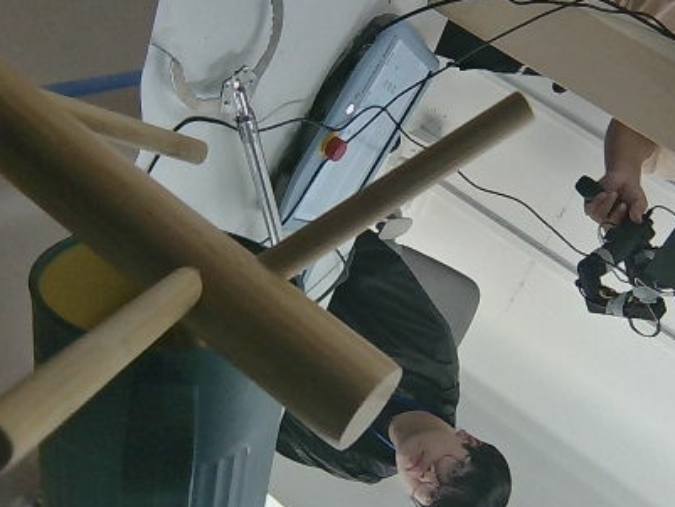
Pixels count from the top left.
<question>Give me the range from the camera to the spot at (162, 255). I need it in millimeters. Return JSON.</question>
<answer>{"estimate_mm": 199}</answer>
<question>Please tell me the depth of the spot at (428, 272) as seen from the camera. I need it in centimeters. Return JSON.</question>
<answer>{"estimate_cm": 203.3}</answer>
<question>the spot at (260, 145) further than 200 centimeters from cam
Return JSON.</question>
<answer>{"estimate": false}</answer>
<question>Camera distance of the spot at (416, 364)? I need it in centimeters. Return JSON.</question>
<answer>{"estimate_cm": 166.7}</answer>
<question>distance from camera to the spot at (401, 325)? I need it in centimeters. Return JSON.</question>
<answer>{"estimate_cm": 167.2}</answer>
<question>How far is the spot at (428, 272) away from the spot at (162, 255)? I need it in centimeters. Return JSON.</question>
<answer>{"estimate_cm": 185.6}</answer>
